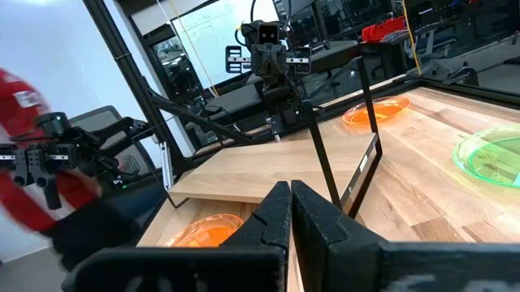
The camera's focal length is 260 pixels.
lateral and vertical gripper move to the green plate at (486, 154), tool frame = right: 305 millimetres / down: 85 millimetres
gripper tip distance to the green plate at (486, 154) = 403 millimetres
